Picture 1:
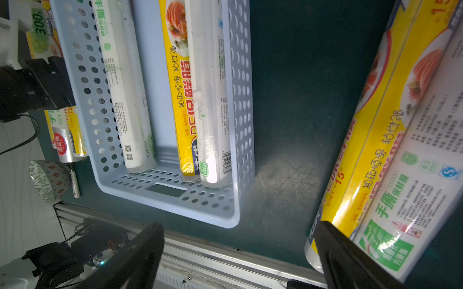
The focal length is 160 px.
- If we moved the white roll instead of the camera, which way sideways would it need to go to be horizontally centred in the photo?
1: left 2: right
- 2
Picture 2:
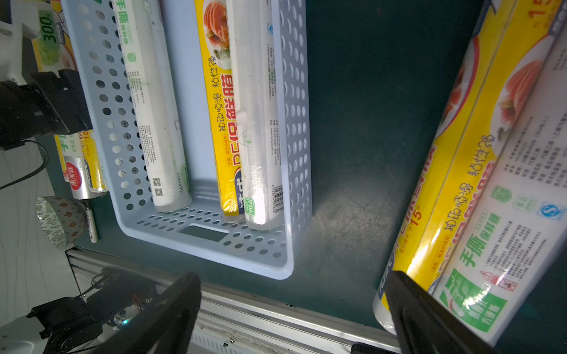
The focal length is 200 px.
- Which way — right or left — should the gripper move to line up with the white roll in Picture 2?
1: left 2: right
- 1
